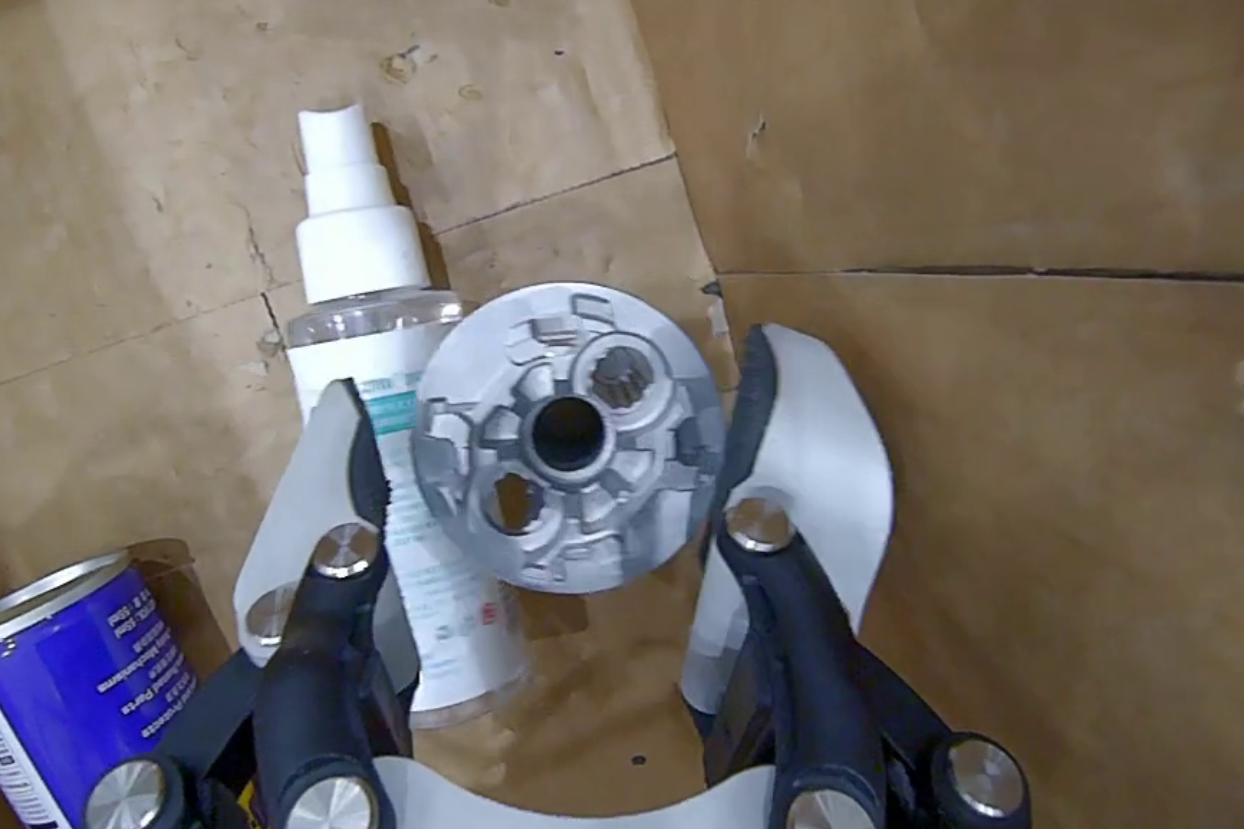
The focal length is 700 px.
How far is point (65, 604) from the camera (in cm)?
15.0
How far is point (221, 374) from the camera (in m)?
0.175
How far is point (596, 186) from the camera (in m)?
0.170
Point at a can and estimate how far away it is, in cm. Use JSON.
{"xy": [68, 675], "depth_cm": 14.6}
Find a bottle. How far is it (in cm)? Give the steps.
Pixel: (375, 322)
Endpoints: (335, 111), (446, 725)
Size in the image = sqrt((446 - 335)^2 + (725 - 111)^2) = 624 px
Real size: about 13.2 cm
Distance = focal length * real size / size in the image = 700 * 13.2 / 624 = 14.8 cm
